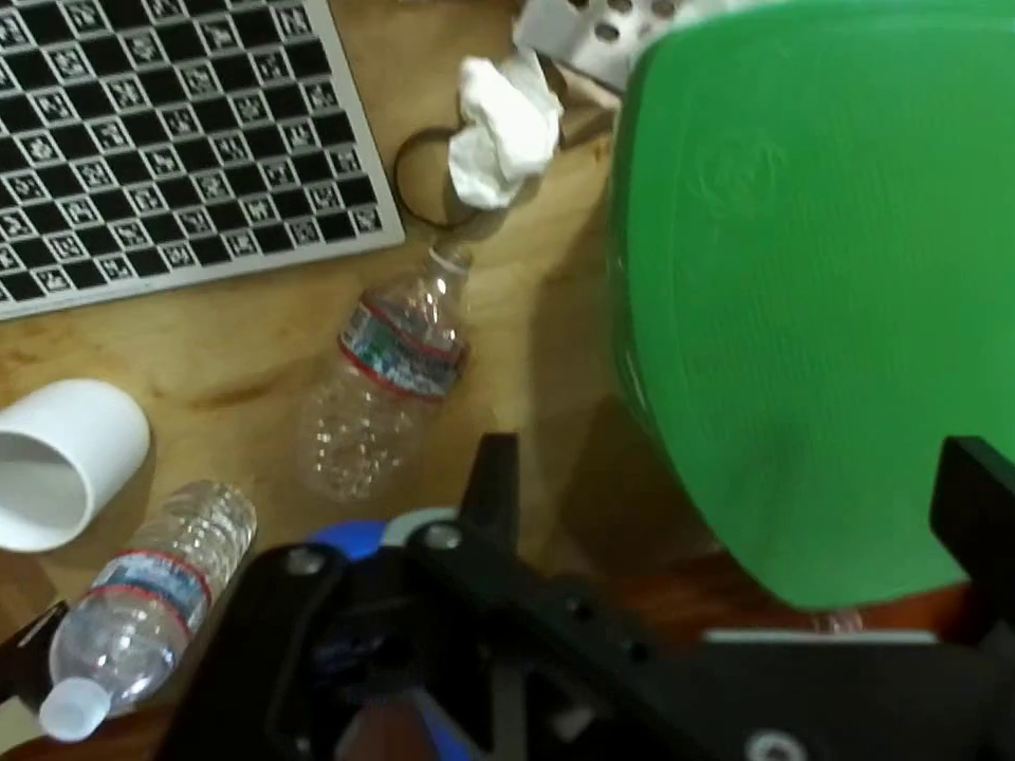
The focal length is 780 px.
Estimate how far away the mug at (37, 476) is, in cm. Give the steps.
Actual span ≈ 9.0 cm
Opposite edges: (18, 401), (55, 548)
Span in the image = √((55 - 18)² + (548 - 401)²) = 152 px
Depth = focal length × actual span / span in the image = 780 × 9.0 / 152 = 46.2 cm
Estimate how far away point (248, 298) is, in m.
0.510
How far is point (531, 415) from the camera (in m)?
0.559
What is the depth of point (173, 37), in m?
0.407
